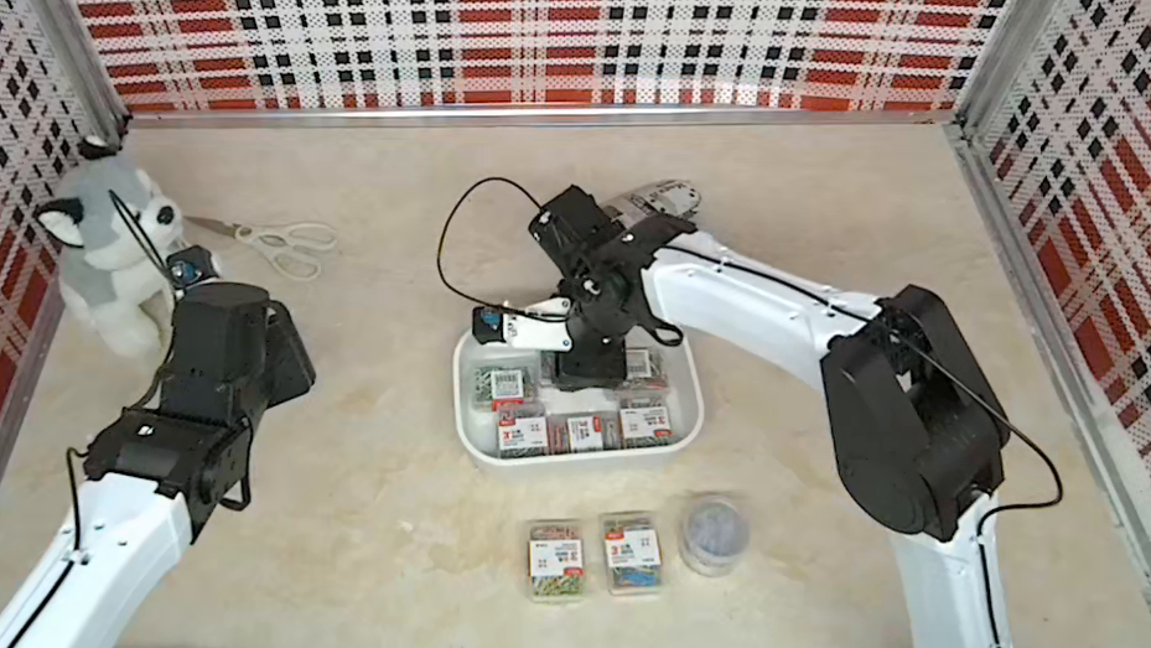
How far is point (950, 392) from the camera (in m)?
0.556
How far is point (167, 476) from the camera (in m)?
0.552
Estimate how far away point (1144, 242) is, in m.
0.960
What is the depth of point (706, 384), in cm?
90.6
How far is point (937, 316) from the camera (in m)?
0.559
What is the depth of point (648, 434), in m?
0.915
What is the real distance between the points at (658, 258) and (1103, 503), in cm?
59.0
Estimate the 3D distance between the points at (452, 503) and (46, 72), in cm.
73.0
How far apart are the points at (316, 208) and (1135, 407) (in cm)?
96.0
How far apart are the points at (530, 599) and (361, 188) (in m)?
0.559
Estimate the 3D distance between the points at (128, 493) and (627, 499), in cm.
51.6
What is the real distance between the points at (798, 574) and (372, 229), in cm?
60.7
